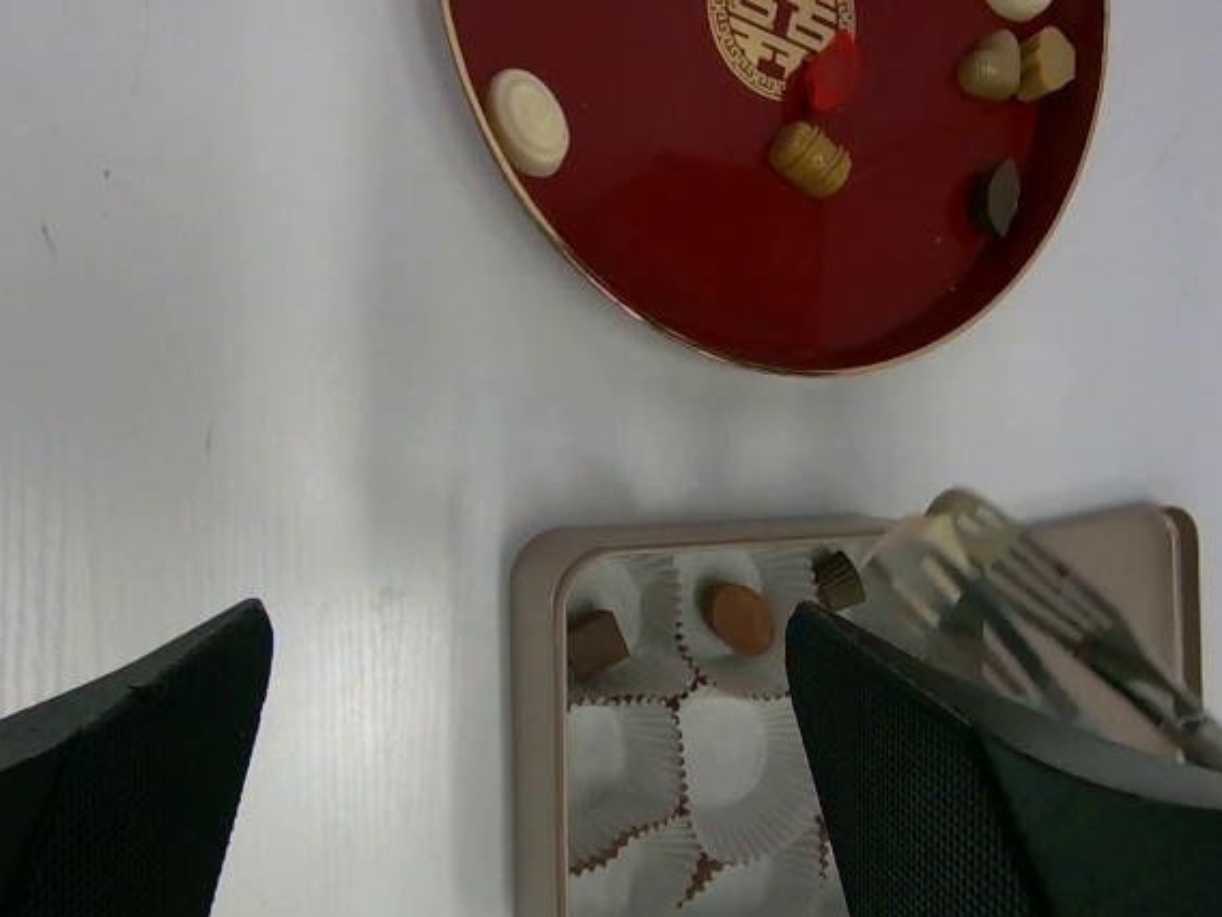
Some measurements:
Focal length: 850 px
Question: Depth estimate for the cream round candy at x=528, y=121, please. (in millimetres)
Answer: That's 304 mm.

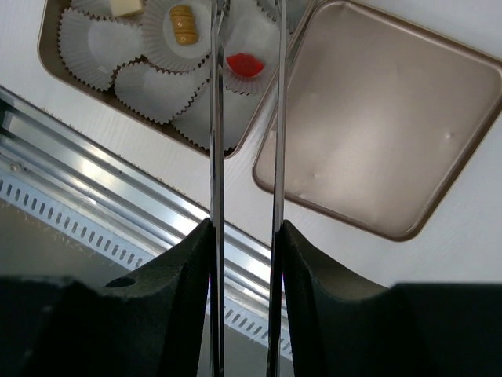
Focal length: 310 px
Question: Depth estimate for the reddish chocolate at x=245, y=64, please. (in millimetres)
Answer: That's 274 mm.

